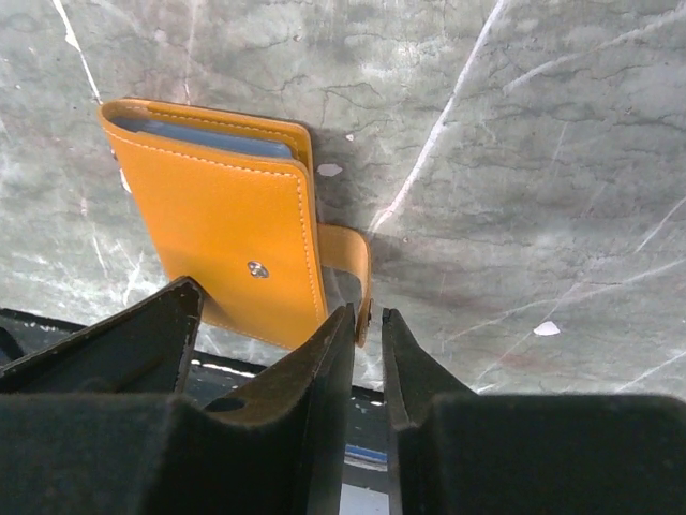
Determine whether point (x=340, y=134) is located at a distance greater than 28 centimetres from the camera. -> No.
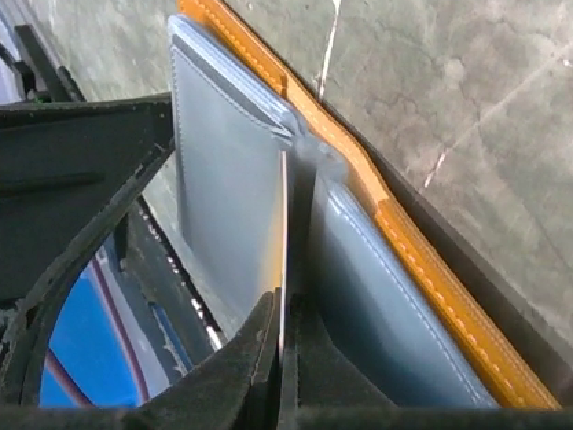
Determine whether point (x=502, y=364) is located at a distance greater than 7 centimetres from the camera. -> Yes.
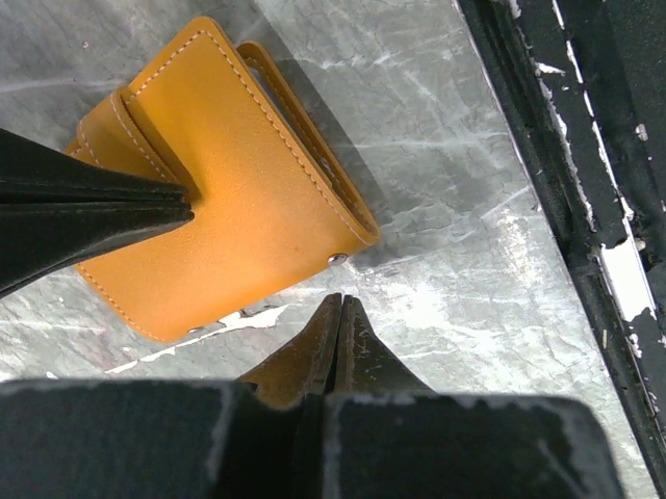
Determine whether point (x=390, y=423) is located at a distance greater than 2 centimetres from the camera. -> Yes.
